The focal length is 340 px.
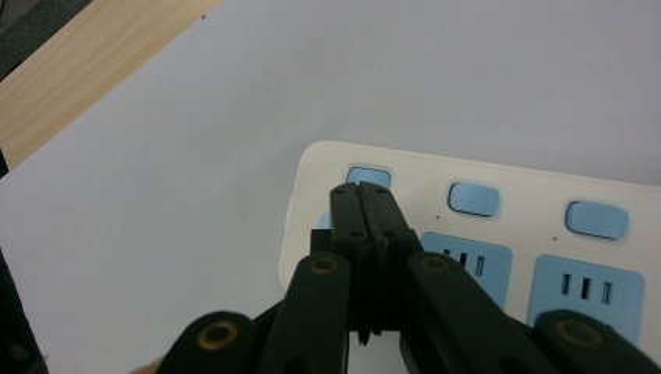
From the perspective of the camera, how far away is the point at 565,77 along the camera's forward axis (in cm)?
15.8

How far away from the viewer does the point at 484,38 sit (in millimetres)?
169

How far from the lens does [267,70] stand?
0.196m

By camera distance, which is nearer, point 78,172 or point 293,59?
point 293,59

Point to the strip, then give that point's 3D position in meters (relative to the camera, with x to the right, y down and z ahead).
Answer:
[501, 226], at (0.065, 0.015, 0.128)

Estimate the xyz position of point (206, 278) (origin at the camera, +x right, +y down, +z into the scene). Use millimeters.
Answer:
(-69, 50, 188)

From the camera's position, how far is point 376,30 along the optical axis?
18.3 centimetres

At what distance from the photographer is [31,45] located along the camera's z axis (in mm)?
1423

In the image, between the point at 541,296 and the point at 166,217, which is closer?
the point at 541,296

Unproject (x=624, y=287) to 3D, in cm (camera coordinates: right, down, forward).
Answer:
(10.2, 3.5, 11.7)

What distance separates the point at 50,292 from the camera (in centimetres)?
21.1

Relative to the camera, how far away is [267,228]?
0.183 meters

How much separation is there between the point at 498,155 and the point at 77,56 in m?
0.306

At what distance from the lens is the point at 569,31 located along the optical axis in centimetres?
16.0

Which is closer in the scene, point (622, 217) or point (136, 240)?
point (622, 217)

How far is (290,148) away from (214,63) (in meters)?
0.076

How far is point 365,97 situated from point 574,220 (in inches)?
4.27

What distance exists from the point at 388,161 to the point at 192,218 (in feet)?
0.394
